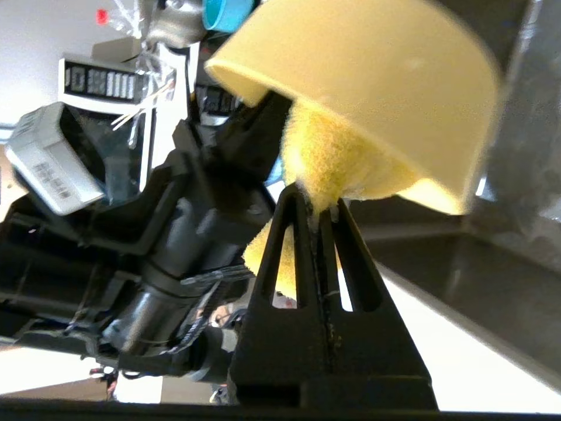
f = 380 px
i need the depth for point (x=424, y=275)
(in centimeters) Around 38.5 centimeters.
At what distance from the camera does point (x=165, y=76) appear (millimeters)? Around 1051 millimeters.
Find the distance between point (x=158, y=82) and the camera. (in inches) Around 41.6 inches.
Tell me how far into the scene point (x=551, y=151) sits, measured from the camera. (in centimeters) Around 42.4 centimeters.
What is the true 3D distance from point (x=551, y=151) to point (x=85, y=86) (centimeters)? Around 113.7 centimeters.
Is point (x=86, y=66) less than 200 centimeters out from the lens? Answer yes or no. Yes.
